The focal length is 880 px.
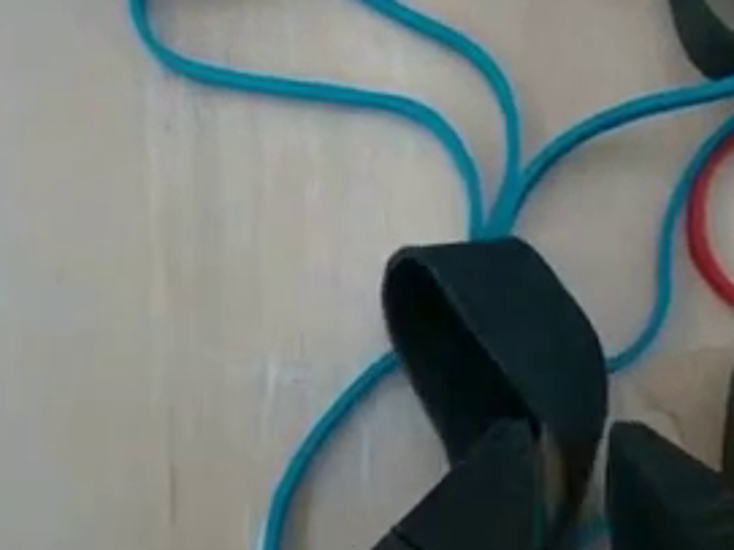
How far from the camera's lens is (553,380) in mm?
107

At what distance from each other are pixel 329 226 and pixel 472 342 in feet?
0.114

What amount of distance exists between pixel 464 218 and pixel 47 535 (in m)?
0.076

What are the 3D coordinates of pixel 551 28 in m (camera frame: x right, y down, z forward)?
(0.030, -0.040, 0.142)

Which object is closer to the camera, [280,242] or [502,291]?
[502,291]

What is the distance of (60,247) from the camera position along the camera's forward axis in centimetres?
14.2

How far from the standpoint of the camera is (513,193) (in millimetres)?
135

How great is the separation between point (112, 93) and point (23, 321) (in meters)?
0.038

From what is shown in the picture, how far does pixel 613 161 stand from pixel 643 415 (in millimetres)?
40

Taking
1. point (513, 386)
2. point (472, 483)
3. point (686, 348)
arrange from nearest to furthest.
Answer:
point (472, 483) → point (513, 386) → point (686, 348)

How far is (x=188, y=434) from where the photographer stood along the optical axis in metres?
0.133

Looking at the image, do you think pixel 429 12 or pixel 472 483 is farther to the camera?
pixel 429 12

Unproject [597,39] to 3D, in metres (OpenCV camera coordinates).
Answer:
(0.038, -0.039, 0.141)

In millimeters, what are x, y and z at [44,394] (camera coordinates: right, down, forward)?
(-47, 18, 137)

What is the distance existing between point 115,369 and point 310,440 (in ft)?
0.103

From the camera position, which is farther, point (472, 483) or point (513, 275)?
point (513, 275)

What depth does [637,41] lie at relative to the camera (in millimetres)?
140

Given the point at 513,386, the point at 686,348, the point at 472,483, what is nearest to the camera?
the point at 472,483

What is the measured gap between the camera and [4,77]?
150 millimetres

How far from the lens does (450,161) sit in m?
0.139

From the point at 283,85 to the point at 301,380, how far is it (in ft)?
0.154

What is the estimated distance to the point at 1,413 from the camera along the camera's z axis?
13.7 centimetres

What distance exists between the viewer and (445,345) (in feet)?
0.383
